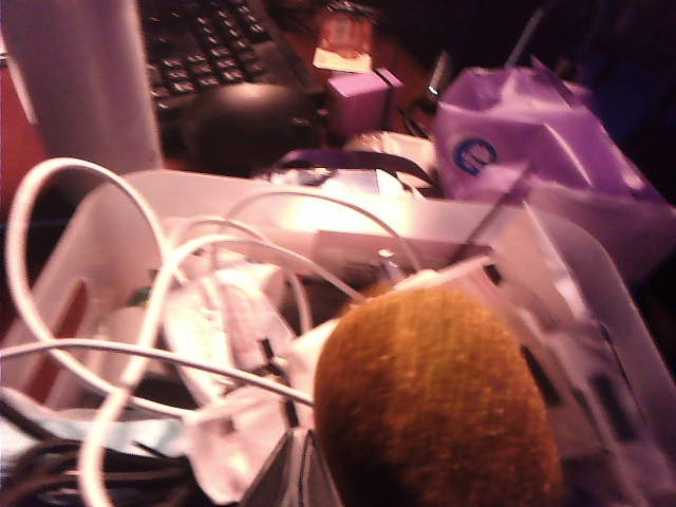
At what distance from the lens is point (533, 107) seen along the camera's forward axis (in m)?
0.288

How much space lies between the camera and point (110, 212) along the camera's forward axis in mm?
210

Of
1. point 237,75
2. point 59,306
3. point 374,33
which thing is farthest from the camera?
point 374,33

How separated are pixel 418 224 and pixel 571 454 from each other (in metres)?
0.123

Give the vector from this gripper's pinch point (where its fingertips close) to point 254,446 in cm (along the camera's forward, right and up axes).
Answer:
(5.6, -1.9, -2.4)

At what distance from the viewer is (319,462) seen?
0.084 m

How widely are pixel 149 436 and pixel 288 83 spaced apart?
287 millimetres

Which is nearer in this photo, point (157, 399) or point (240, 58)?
point (157, 399)

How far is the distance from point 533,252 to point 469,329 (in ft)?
0.164

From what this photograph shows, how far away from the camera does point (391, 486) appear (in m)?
0.103

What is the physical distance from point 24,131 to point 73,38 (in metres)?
0.164

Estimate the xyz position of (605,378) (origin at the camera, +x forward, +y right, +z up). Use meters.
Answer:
(0.131, 0.071, -0.034)

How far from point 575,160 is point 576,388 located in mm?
151

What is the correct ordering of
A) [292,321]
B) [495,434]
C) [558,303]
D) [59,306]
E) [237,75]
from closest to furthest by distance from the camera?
[495,434] → [558,303] → [59,306] → [292,321] → [237,75]

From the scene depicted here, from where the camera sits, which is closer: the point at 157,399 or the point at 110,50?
the point at 157,399

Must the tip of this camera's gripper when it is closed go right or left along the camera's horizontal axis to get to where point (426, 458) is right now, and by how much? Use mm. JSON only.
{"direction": "right", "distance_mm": 26}

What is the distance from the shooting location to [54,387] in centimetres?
16.9

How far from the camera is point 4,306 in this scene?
25.3 cm

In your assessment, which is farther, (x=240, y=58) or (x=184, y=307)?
(x=240, y=58)

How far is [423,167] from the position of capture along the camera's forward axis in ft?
1.172

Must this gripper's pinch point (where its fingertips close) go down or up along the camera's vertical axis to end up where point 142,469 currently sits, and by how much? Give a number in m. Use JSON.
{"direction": "down", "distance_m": 0.027}

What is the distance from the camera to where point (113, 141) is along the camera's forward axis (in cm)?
26.6

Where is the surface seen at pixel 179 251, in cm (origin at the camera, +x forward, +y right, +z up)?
(19.4, -6.7, 0.0)

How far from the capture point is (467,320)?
0.383 feet

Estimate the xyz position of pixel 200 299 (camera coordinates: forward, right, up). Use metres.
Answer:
(0.203, -0.061, -0.020)

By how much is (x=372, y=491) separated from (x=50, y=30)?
0.236 meters

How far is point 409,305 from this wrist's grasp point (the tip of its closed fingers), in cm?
4.1
